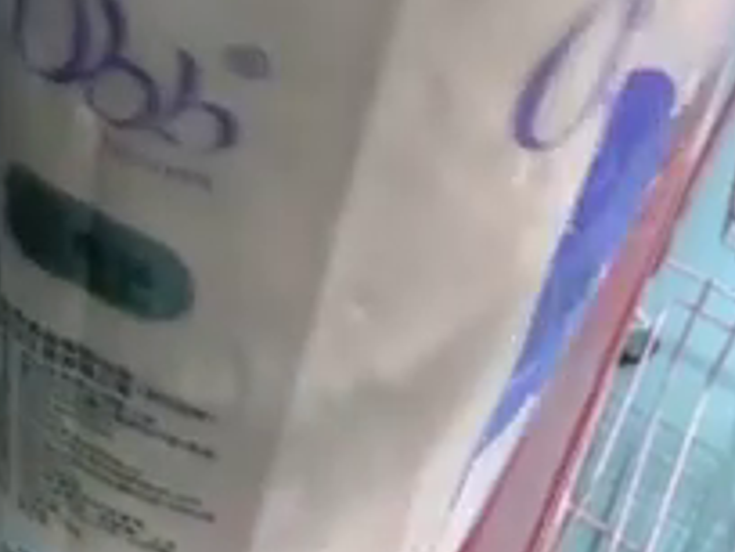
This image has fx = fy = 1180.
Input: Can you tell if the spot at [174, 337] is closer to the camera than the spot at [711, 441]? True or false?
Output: True.
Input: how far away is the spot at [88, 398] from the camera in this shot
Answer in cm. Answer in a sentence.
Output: It's 14.1 centimeters away.
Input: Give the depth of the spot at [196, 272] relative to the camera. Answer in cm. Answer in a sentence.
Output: I'd estimate 12.5 centimeters.
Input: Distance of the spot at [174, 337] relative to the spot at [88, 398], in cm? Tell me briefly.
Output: Roughly 1.7 centimeters.
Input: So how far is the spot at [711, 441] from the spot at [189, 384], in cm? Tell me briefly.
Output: Around 159.4 centimeters, point to point.
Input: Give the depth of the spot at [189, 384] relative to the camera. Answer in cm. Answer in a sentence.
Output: I'd estimate 13.6 centimeters.
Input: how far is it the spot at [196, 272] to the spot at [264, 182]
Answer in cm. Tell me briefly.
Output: Close to 1.5 centimeters.
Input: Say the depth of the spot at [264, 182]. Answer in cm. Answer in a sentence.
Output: It's 11.7 centimeters away.
